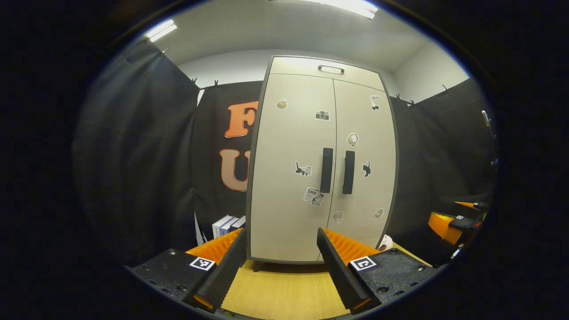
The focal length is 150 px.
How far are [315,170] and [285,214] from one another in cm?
18.5

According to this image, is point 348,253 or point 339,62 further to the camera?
point 339,62

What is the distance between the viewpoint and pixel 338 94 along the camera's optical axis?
1.459 ft

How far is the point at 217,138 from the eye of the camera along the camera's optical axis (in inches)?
38.69

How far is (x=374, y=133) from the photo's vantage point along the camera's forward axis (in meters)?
0.43

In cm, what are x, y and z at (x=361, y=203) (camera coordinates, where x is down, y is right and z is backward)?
(15.9, 26.2, -41.1)

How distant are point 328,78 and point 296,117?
0.815 ft

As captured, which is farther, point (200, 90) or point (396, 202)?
point (200, 90)

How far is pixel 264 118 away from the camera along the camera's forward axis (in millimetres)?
446

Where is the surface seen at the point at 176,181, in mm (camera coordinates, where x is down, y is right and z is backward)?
(159, -760, -794)

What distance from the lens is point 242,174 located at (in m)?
0.97

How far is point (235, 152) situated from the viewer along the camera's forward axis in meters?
0.98

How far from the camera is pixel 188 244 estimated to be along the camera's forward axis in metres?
0.78

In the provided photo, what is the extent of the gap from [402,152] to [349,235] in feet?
2.58

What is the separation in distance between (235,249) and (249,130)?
38.09 inches

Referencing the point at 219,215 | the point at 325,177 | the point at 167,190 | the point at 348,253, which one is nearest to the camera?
the point at 348,253

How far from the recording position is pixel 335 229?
16.29 inches

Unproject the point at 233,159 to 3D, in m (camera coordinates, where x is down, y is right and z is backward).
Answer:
(-0.021, -0.362, -0.977)

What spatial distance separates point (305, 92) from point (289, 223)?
20.34 inches

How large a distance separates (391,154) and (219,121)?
1118 mm

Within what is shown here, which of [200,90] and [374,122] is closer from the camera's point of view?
[374,122]

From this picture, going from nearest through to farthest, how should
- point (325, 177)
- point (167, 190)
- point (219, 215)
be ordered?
point (325, 177), point (167, 190), point (219, 215)

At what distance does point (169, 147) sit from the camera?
0.72 m
